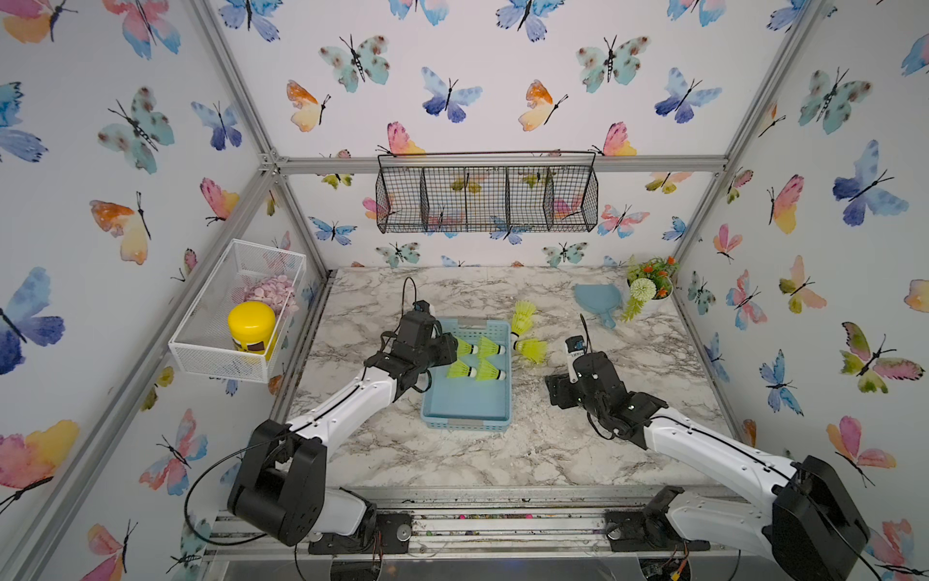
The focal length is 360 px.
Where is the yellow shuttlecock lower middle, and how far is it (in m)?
(485, 371), 0.958 m
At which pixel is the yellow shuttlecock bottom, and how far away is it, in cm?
(486, 348), 100.5 cm
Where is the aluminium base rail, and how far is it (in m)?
(535, 521), 0.768 m
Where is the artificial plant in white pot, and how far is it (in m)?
(649, 281), 0.989 m
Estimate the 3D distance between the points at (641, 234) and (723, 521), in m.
0.84
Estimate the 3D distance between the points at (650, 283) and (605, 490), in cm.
53.4
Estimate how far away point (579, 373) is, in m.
0.65
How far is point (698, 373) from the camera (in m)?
0.99
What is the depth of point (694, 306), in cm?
114.5
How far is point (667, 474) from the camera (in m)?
0.83
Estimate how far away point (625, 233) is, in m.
1.16
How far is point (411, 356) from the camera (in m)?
0.67
